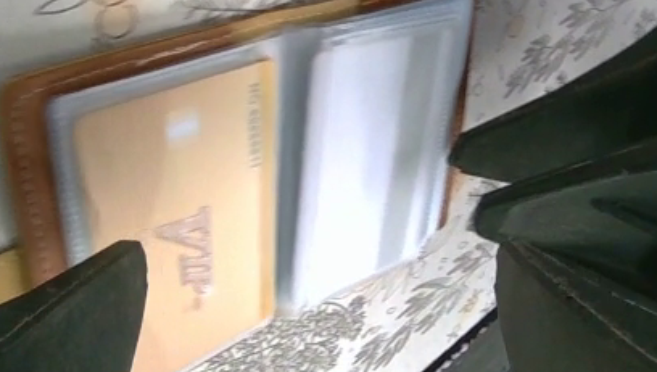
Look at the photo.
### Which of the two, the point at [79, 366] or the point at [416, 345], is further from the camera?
The point at [416, 345].

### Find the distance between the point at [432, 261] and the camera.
30.0 cm.

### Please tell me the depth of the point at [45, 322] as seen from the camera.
9.8 cm.

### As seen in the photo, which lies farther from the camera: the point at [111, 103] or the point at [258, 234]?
The point at [258, 234].

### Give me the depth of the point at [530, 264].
12.7 cm.

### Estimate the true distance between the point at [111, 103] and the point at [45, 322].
6.2 cm.

